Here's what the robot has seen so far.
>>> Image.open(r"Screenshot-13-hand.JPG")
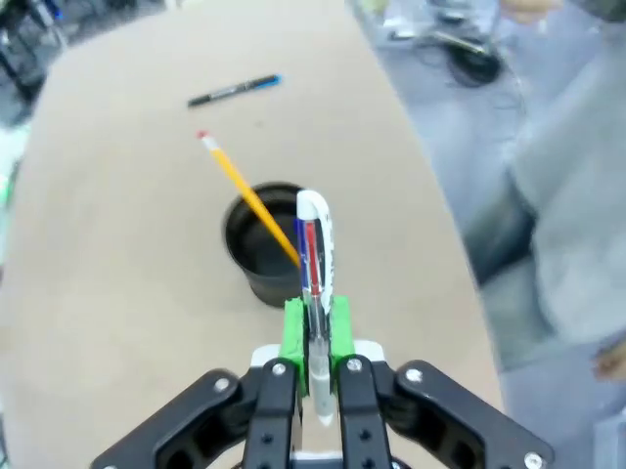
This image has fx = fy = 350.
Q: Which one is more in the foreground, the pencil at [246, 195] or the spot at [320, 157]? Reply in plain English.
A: The nearer one is the pencil at [246, 195].
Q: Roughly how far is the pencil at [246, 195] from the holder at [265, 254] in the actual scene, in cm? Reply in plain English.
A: About 6.2 centimetres.
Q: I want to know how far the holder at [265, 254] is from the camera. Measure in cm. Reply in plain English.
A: 31.2 centimetres from the camera.
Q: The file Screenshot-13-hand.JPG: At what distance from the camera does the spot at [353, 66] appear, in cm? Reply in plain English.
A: That's 45.9 centimetres.
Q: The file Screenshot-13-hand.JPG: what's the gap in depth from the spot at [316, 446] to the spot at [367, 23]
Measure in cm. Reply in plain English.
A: Depth difference is 140.7 centimetres.
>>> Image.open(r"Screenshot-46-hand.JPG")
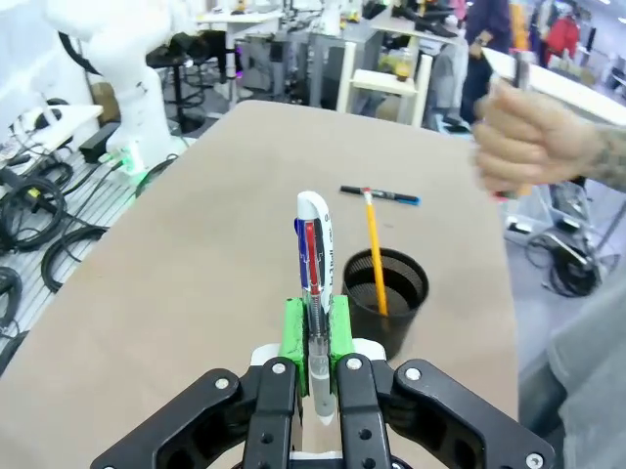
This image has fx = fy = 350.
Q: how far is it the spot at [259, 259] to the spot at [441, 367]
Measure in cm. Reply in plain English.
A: Close to 25.9 centimetres.
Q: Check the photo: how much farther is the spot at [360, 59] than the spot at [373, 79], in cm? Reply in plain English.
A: My estimate is 37.8 centimetres.
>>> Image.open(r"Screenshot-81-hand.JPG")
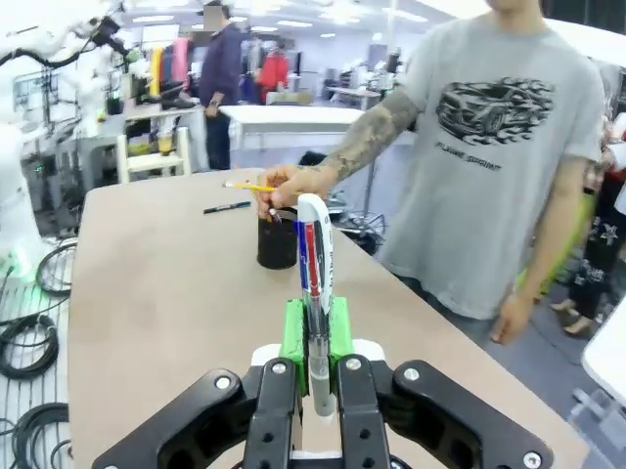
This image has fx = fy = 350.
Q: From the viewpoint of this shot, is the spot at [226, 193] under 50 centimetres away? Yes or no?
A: no
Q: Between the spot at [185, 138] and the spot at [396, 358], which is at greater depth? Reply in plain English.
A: I'd go with the spot at [185, 138].
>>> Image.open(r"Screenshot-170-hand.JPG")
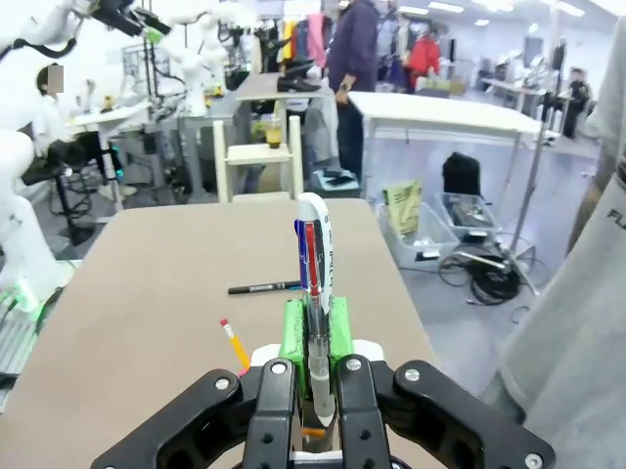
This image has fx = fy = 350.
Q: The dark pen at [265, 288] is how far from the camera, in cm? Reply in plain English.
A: The camera is 53.3 centimetres from the dark pen at [265, 288].
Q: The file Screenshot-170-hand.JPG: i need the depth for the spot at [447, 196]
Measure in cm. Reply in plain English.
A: Roughly 256.3 centimetres from the viewpoint.
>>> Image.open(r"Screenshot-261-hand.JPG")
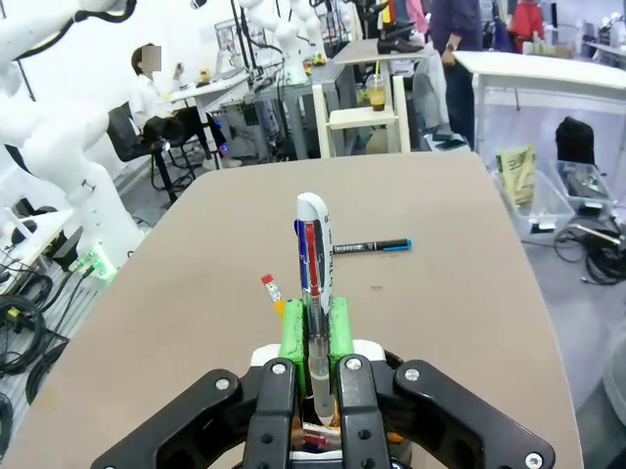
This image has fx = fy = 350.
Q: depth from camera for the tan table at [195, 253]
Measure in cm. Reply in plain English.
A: Looks like 51.4 centimetres.
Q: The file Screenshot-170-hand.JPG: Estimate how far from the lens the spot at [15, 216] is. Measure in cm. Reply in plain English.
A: The spot at [15, 216] sits about 54.5 centimetres away.
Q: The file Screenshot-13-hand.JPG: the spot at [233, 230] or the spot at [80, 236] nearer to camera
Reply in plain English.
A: The spot at [233, 230] is nearer.
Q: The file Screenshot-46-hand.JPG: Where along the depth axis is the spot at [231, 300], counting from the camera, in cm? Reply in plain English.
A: 40.7 centimetres, roughly.
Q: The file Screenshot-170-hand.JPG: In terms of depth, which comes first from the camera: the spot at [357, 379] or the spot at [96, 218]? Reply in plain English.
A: Looks like the spot at [357, 379].
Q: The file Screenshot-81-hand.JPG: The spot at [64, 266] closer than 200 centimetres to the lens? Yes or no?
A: yes
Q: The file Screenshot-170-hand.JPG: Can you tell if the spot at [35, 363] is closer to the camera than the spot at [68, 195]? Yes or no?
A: yes
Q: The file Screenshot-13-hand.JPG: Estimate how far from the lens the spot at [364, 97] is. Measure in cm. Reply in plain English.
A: About 43.6 centimetres.
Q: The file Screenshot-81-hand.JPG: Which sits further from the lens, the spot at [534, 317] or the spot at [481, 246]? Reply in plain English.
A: The spot at [534, 317] is more distant.
